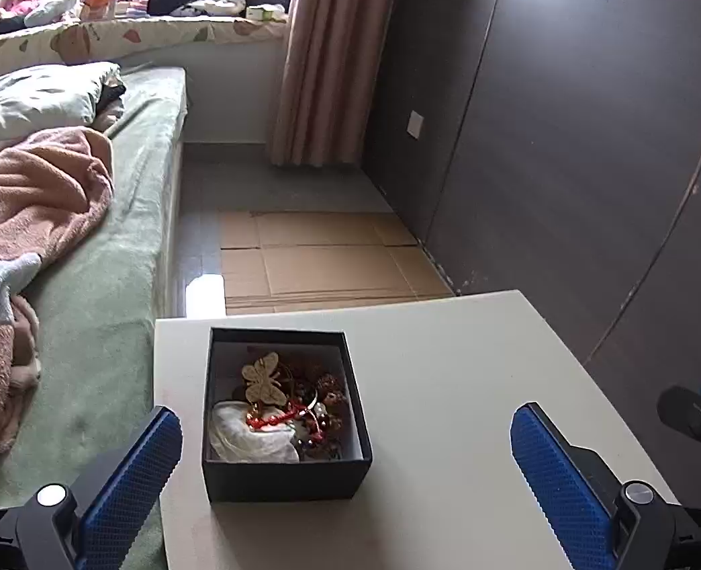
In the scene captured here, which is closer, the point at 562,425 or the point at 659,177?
the point at 562,425

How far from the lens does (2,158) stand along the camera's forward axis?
0.388 meters

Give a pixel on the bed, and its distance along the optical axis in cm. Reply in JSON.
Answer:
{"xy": [103, 346], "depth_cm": 33.2}

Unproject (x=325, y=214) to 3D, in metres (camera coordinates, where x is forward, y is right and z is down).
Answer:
(1.535, -0.092, -0.264)

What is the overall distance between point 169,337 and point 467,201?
1.029m

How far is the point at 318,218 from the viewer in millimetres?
1505

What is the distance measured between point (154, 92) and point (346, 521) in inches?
47.32

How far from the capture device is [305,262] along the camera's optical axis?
127.8 centimetres

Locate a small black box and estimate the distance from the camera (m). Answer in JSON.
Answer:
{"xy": [287, 470], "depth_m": 0.228}

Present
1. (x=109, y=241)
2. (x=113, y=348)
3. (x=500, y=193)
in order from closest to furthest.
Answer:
(x=113, y=348) → (x=109, y=241) → (x=500, y=193)

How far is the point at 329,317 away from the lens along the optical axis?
0.423 m

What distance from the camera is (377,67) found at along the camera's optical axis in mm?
1606

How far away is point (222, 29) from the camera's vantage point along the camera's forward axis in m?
1.396

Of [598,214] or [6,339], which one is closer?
[6,339]

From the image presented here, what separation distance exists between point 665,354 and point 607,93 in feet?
1.776

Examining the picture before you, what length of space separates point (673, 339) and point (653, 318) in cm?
6.0

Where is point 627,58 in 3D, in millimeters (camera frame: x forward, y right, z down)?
(607, 568, -466)

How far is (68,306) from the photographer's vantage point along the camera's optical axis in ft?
1.166

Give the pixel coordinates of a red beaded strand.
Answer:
(289,414)

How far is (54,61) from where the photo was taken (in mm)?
1179
